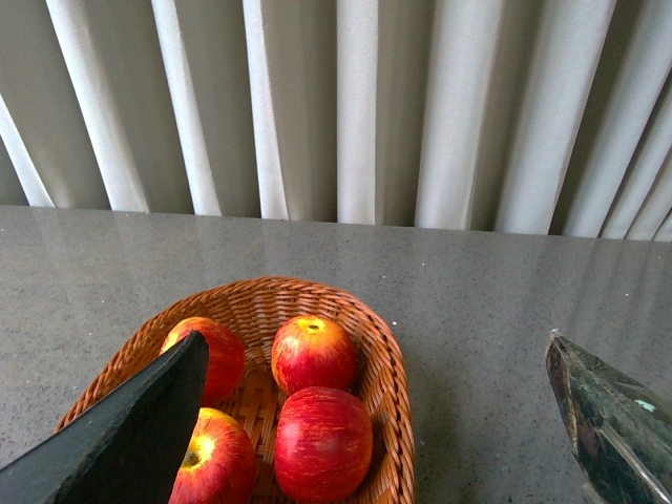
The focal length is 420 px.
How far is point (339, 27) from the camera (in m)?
0.551
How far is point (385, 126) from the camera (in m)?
0.612
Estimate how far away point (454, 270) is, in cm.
58.4
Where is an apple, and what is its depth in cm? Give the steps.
Location: (326, 433)
Opposite edges: (276, 444), (372, 444)
Span in the image = 372 − 276 = 96 px
True span ≈ 6.1 cm
Distance from the camera = focal length × true span / span in the image = 420 × 6.1 / 96 = 26.7 cm
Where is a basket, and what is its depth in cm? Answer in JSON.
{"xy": [257, 305], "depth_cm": 43.2}
